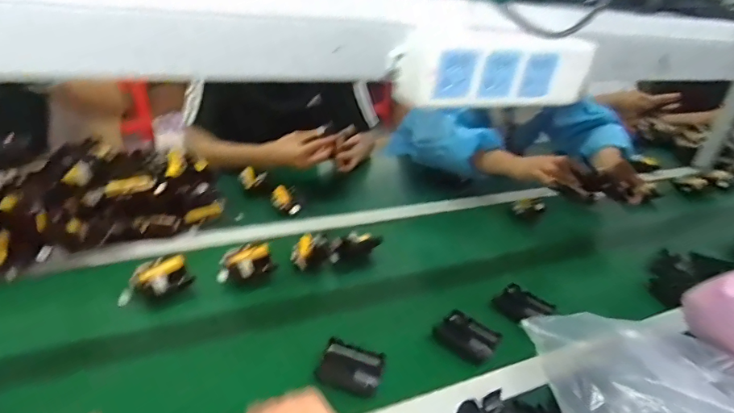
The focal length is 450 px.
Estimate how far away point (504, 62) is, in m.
0.329
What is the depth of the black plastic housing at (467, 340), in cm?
67.7
